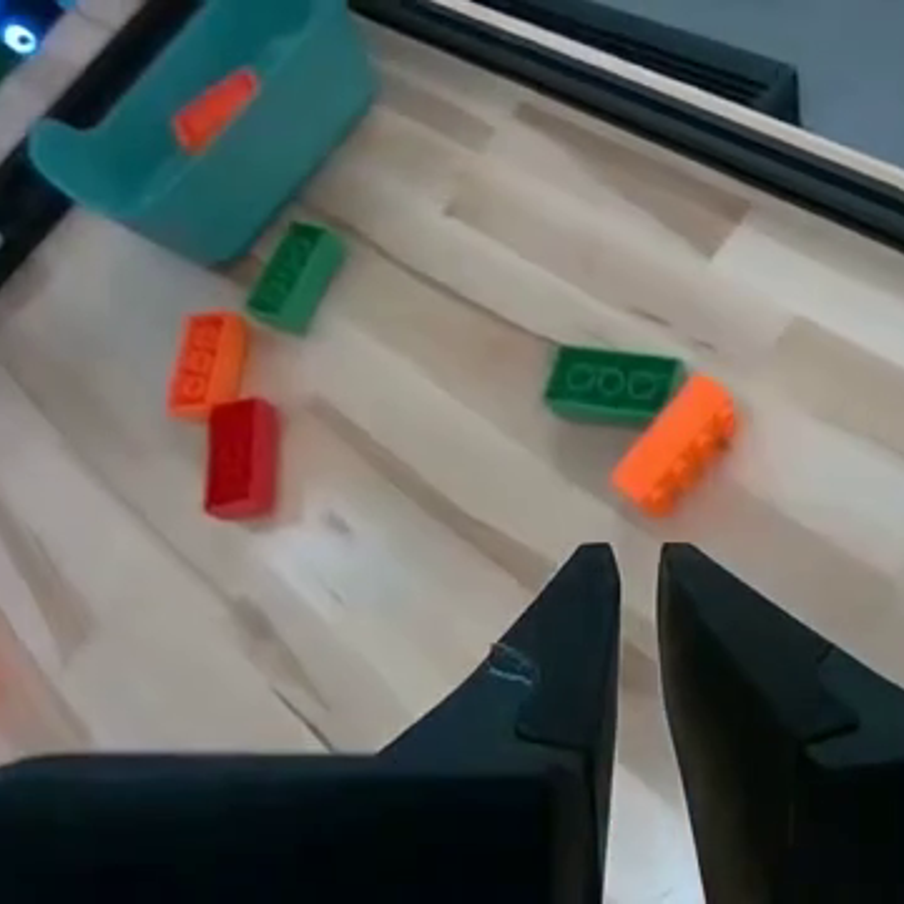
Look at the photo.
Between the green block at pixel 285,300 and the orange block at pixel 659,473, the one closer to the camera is the orange block.
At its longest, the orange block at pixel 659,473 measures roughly 6 cm.
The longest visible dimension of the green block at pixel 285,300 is 7 cm.
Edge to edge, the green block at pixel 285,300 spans 4 cm.
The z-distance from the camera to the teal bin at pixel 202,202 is 48 cm.
